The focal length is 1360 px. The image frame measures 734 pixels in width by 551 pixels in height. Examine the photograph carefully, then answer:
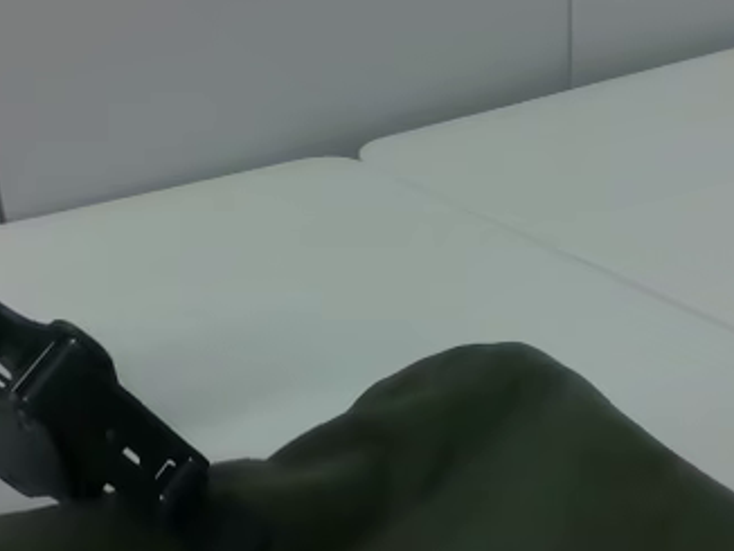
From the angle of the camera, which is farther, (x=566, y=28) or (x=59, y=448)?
(x=566, y=28)

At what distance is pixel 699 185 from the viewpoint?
2.323 feet

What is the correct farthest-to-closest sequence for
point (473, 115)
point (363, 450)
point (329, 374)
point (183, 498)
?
point (473, 115) > point (329, 374) > point (363, 450) > point (183, 498)

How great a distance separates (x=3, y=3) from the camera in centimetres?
71.3

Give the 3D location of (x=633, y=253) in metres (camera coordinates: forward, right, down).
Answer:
(0.629, 0.122, -0.010)

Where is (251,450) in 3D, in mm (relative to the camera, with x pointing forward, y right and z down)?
(482, -41, 63)

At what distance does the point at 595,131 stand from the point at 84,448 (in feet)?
1.581

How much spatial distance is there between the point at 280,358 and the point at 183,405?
51mm

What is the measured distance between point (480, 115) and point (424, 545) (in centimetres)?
49.6

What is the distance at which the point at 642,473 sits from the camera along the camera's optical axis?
44.0 centimetres

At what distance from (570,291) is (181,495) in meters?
0.252

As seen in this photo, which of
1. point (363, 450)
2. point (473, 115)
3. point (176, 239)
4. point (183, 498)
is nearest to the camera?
point (183, 498)

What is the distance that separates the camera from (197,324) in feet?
1.948

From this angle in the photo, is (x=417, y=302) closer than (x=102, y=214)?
Yes

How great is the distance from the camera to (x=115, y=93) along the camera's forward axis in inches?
29.84

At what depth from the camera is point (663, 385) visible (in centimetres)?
50.3

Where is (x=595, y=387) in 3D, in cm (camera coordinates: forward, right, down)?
(50.5, 8.5, 4.2)

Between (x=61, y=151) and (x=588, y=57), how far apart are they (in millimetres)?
360

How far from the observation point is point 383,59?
0.836 metres

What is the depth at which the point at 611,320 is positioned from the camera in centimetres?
56.2

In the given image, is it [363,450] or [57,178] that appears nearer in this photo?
[363,450]

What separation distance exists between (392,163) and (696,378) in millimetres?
321

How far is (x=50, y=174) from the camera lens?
2.473 feet
